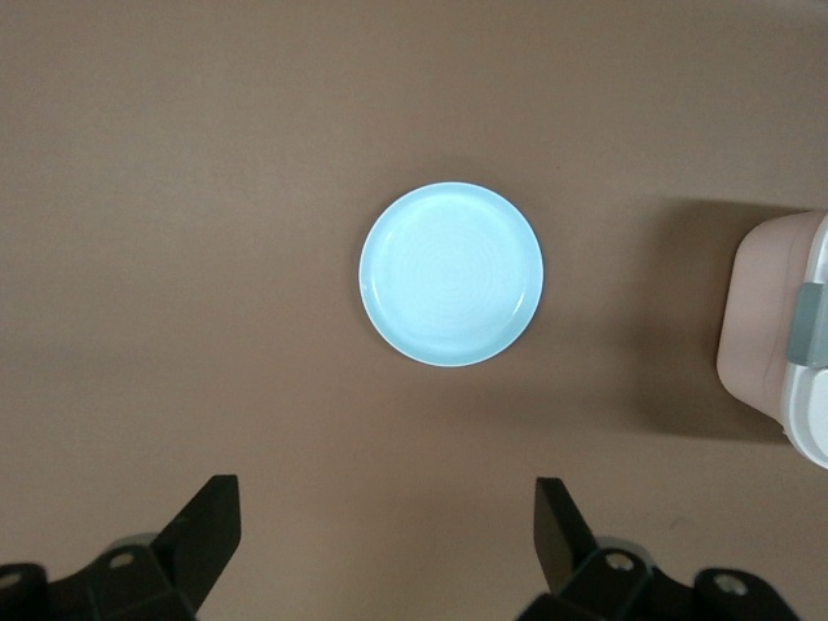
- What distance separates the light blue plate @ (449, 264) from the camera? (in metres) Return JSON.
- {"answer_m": 0.52}
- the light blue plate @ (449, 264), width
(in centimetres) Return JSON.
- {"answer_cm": 19}
